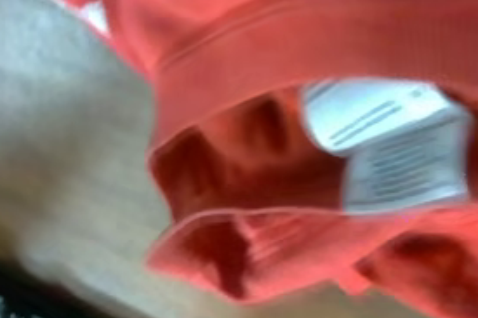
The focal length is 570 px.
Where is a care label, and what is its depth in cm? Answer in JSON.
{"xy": [358, 108], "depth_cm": 14.6}
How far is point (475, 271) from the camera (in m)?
0.17
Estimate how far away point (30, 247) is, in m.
0.34
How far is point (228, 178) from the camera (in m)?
0.18
